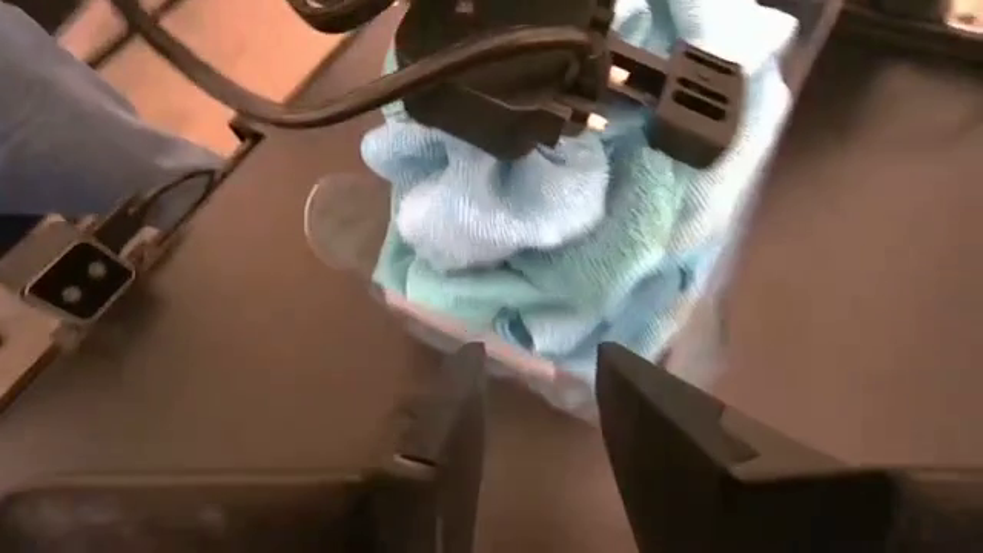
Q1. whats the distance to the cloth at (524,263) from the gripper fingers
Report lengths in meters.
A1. 0.082 m

